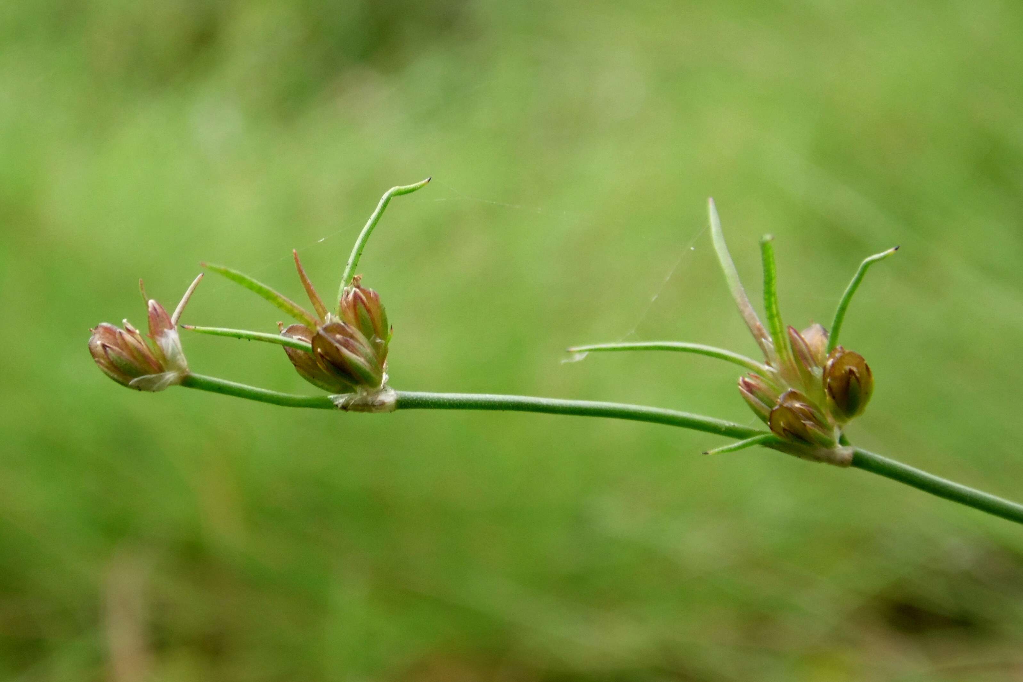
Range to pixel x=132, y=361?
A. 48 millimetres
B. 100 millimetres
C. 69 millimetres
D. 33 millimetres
C
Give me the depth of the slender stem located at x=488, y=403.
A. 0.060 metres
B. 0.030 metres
A
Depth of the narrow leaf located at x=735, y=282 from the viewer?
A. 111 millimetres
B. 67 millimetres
B
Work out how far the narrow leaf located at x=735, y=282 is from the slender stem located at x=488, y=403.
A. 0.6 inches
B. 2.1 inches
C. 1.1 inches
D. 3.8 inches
A
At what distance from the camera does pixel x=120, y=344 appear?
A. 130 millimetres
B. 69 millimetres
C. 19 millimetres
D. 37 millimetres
B
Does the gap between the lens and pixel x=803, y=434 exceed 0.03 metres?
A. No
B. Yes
B
